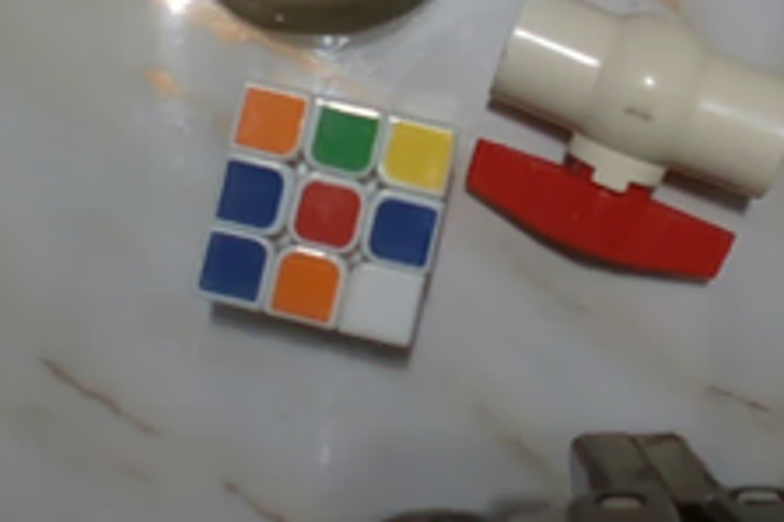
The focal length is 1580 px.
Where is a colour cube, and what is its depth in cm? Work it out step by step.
Location: (334, 173)
Edges: (301, 321), (355, 106)
Span in the image = sqrt((355 - 301)^2 + (321 - 106)^2) = 222 px
Physical span: about 5.4 cm
Depth = focal length * physical span / span in the image = 1580 * 5.4 / 222 = 38.4 cm
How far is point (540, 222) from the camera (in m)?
0.425
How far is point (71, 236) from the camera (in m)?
0.436
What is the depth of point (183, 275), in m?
0.436
